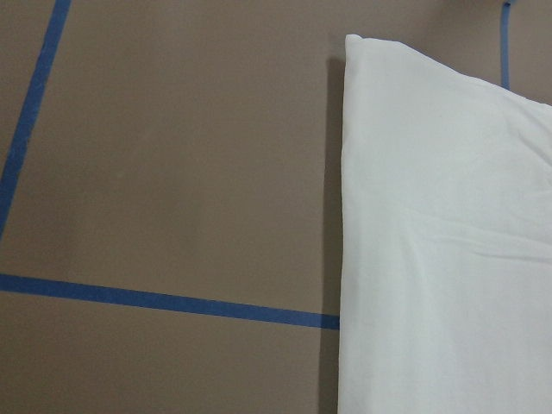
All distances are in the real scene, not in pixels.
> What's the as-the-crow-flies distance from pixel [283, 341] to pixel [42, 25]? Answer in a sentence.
Pixel [42, 25] lies at a distance from pixel [283, 341] of about 11 inches.
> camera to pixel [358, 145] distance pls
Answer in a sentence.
The depth of pixel [358, 145] is 13 inches.
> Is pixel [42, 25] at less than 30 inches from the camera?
Yes
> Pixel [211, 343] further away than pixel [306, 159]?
No
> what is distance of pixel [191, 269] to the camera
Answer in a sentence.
Looking through the camera, pixel [191, 269] is about 11 inches away.
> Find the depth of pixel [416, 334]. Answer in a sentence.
From the viewpoint of this photo, pixel [416, 334] is 12 inches away.
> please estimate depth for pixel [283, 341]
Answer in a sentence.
Measured from the camera, pixel [283, 341] is 11 inches away.
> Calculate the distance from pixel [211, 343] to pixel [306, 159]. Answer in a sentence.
The vector from pixel [211, 343] to pixel [306, 159] has a length of 6 inches.
